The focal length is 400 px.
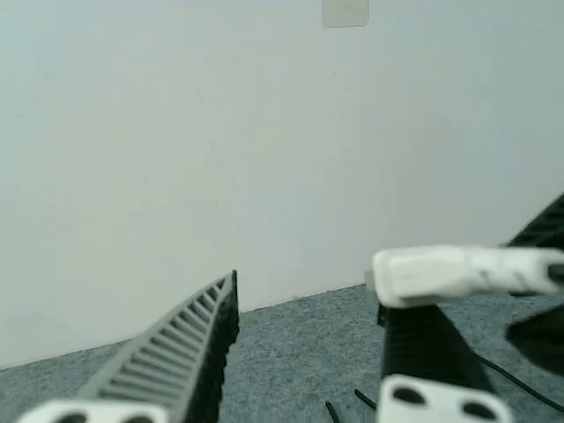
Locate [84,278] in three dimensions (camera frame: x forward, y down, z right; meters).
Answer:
(0.487, 0.081, -0.239)

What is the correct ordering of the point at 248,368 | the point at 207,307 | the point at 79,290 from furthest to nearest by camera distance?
the point at 79,290
the point at 248,368
the point at 207,307

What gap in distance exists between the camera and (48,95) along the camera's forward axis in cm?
42.5

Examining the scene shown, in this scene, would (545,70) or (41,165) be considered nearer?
(41,165)

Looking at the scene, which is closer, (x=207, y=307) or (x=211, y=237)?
(x=207, y=307)

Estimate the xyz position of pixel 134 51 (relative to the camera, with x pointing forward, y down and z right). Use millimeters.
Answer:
(429, -173, -156)

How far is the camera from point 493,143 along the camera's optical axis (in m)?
0.54

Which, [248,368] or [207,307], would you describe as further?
[248,368]

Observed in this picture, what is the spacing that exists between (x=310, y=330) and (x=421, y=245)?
0.21m

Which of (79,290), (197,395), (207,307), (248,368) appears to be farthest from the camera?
(79,290)

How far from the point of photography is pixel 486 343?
0.41m

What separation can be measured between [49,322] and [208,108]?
0.33 metres

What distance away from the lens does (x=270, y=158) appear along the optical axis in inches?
19.33

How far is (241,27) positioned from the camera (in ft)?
1.46

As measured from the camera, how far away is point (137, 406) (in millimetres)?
79

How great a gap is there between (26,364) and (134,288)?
166mm

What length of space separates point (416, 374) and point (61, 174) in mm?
460

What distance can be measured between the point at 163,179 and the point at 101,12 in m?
0.18

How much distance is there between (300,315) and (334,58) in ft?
1.05

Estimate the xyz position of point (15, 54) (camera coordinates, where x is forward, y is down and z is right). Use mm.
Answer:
(407, -163, -272)

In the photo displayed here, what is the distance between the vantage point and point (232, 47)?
448mm

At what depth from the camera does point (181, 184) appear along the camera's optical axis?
0.48 metres

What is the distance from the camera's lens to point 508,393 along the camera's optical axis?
0.34m
